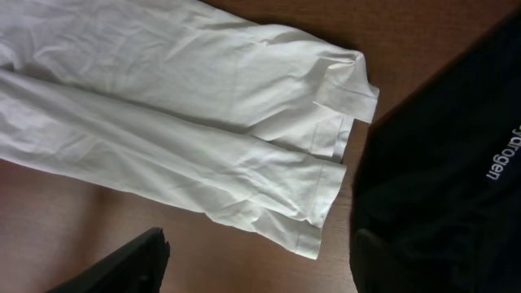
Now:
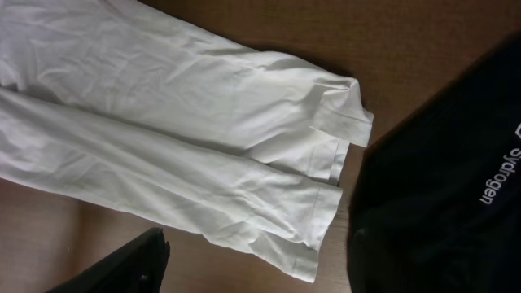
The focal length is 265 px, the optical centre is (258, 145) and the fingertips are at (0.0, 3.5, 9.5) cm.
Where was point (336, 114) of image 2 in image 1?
[341, 89]
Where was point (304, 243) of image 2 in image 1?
[308, 221]
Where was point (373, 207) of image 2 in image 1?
[376, 185]
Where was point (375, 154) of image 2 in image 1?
[380, 131]
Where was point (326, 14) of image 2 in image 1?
out of view
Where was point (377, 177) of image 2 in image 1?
[381, 154]
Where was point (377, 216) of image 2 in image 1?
[381, 193]
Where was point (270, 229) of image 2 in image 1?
[273, 207]
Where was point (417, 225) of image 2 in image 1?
[421, 202]
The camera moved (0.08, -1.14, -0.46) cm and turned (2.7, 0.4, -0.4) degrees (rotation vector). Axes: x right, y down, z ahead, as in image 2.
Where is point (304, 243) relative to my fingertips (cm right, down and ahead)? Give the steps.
In image 1: (308, 221)
Lens distortion: small
Corrected for the turn = (308, 221) rotated by (-2.7, -0.4, 0.4) degrees = (306, 235)
Parallax in y = 235 - 243 = -8 px, too small to triangulate
Depth ≈ 29.8 cm
Right of the camera ≈ 5.3 cm
Down from the camera ≈ 11.1 cm
Offset = (right, down, depth) - fingertips = (5.3, 11.1, 29.8) - (0.0, 3.5, 9.5) = (5.3, 7.6, 20.3) cm
Is that point where the fingertips would close? no
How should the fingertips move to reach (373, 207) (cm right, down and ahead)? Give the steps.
In image 1: (376, 185)
Lens distortion: small
Corrected for the turn = (376, 185) rotated by (-2.7, -0.4, 0.4) degrees = (374, 199)
Parallax in y = 199 - 207 = -8 px, too small to triangulate
Depth ≈ 28.2 cm
Right of the camera = (x - centre x) · depth / focal length = (373 - 258) · 28.2 / 265 = 12.2 cm
Down from the camera = (y - centre y) · depth / focal length = (207 - 145) · 28.2 / 265 = 6.6 cm
Offset = (right, down, depth) - fingertips = (12.2, 6.6, 28.2) - (0.0, 3.5, 9.5) = (12.2, 3.1, 18.7) cm
Is that point where the fingertips would close? no
